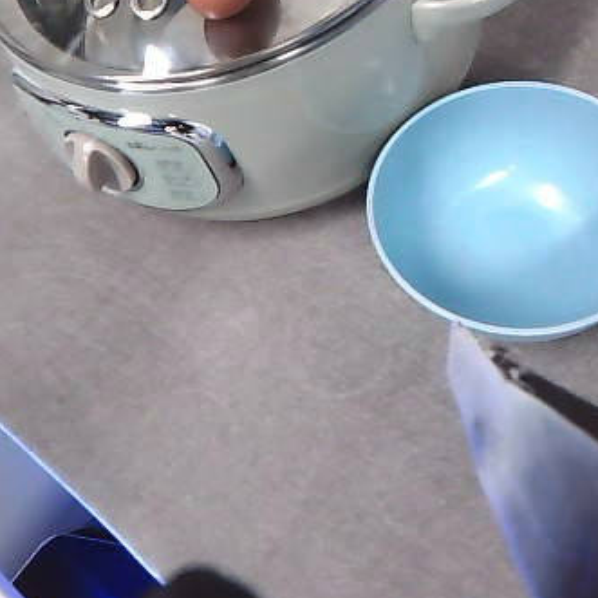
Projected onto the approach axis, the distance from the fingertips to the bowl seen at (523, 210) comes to 24.1 cm.
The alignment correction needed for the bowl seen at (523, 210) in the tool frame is 15.9 cm right and 7.0 cm down.
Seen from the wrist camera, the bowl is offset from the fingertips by 15.9 cm right.
